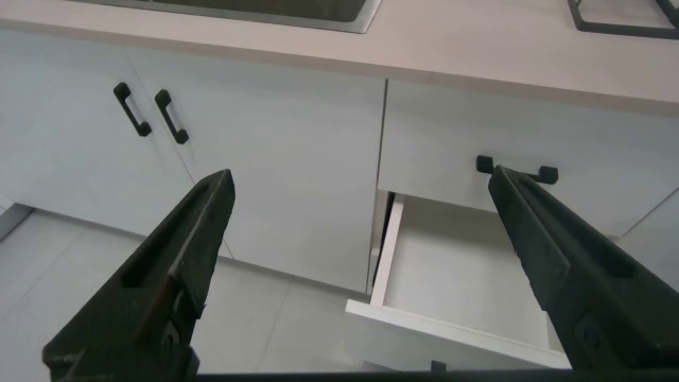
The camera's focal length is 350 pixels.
| camera depth of the open drawer near (456, 264) (mm) | 632 |
| point (53, 77) / the open drawer near (456, 264) distance (mm) | 742 |
| point (53, 77) distance from lens (mm) | 538 |
| distance camera to point (521, 22) (mm) | 394 |
| point (120, 89) depth (mm) | 500 |
| point (53, 89) distance to camera (mm) | 561 |
| estimated 3D distance, point (521, 22) to point (120, 89) (mm) | 542 |
| lens-to-point (297, 257) distance (mm) | 778 |
